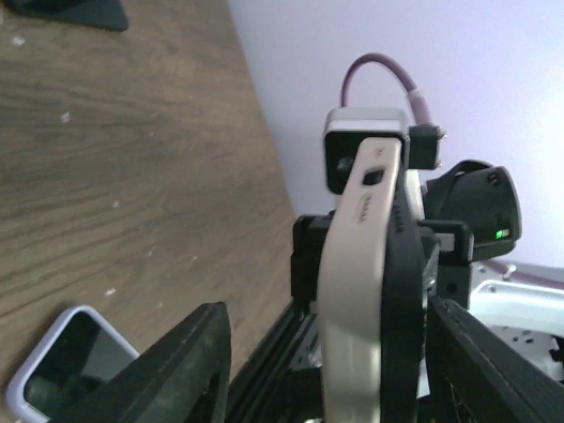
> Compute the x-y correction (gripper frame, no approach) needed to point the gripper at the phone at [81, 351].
Left 17.3 cm, down 16.6 cm.
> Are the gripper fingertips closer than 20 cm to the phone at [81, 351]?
No.
